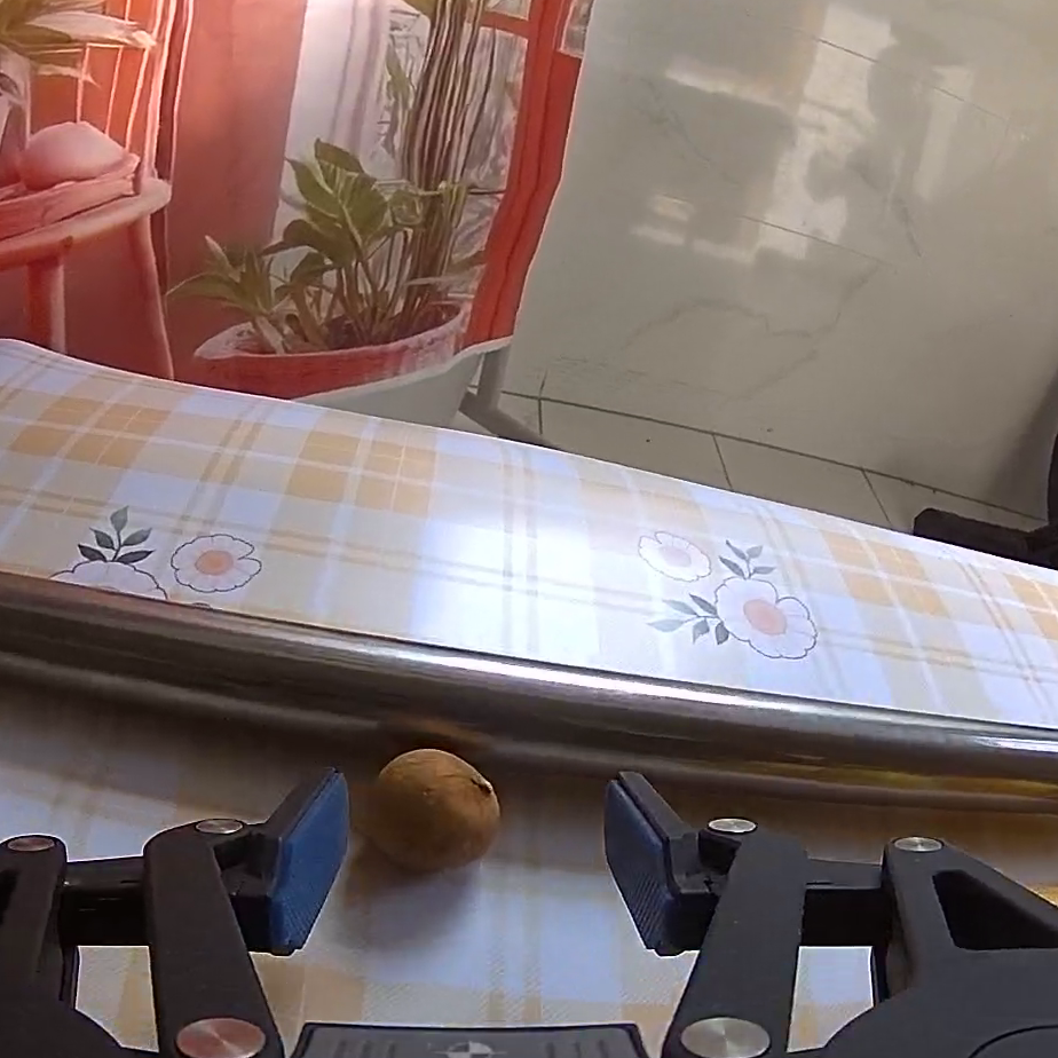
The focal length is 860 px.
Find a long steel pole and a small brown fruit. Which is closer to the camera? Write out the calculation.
Long steel pole: pixel (488, 680), depth ≈ 20.0 cm
Small brown fruit: pixel (432, 807), depth ≈ 17.8 cm
Comparison: 17.8 < 20.0
Closer: small brown fruit
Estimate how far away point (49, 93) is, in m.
0.494
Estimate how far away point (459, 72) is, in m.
0.744
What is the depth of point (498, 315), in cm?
103.9
